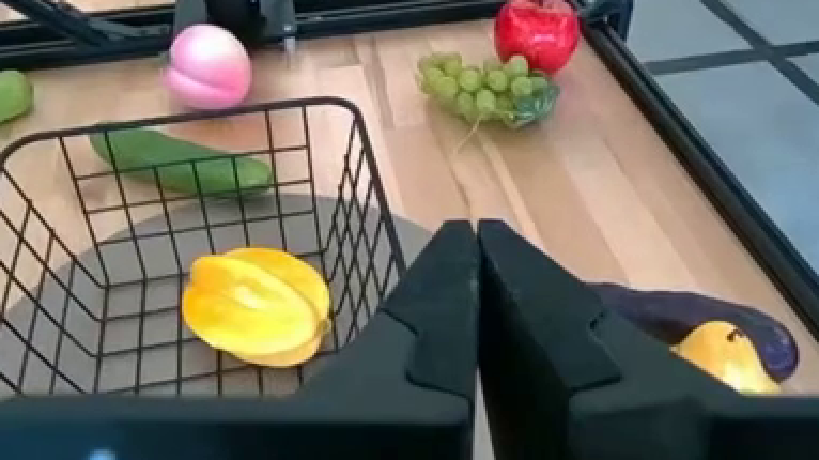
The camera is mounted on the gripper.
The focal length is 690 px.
**If I draw an arrow from the gripper to the wrinkled purple eggplant, does it point right or left?
[a] left
[b] right**
[b] right

**If the hand sits mid-frame, which side of it, right or left, has more room to spare because of the smooth yellow pear-like fruit at 719,349?
[a] left
[b] right**
[a] left

**To set a cup down as far from the smooth yellow pear-like fruit at 719,349 as possible, which side of the image should it go on, left or right?
[a] right
[b] left**
[b] left

**Were the wrinkled purple eggplant moved across to the gripper's other side, would it appear right of the gripper in the image?
[a] yes
[b] no**
[b] no

